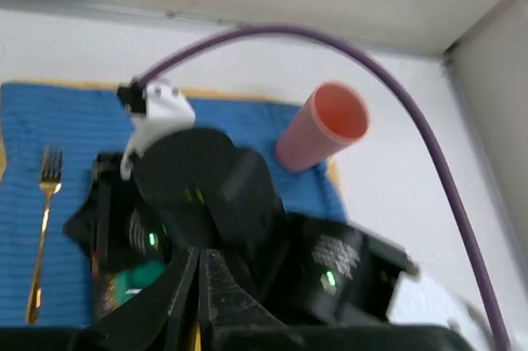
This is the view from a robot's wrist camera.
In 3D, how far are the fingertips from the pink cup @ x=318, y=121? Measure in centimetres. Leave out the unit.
41.0
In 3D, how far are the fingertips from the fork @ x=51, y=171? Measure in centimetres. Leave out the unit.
41.2
